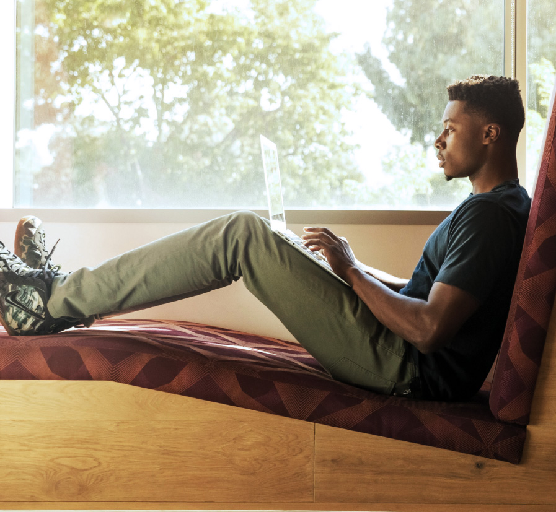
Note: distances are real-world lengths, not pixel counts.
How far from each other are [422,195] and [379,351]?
1115 millimetres

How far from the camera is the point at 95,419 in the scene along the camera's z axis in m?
0.94

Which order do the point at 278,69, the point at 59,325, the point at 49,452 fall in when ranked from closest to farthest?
the point at 49,452 < the point at 59,325 < the point at 278,69

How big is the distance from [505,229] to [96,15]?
1.77m

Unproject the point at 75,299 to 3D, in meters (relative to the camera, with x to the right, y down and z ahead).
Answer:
(-0.43, 0.09, 1.09)

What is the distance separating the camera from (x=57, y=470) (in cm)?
93

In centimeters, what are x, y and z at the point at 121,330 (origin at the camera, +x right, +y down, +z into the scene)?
(-36, 17, 118)

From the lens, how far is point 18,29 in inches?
79.1

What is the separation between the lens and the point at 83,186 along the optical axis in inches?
79.0

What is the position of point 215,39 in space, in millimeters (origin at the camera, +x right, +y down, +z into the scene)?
(-241, -835, 1994)

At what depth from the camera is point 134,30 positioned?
1999mm

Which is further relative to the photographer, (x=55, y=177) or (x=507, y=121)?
(x=55, y=177)

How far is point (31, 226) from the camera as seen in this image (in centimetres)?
130

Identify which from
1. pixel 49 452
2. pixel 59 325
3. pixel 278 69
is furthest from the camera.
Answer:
pixel 278 69

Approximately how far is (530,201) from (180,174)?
130 centimetres

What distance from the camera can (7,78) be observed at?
2.00 m

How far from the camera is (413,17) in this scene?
2004 millimetres

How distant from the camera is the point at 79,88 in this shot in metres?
2.01

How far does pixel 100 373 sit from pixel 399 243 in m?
1.26

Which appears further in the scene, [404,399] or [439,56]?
[439,56]

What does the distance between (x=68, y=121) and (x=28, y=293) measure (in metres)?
1.15

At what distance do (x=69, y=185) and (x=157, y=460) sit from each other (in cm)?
138

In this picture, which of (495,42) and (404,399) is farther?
(495,42)
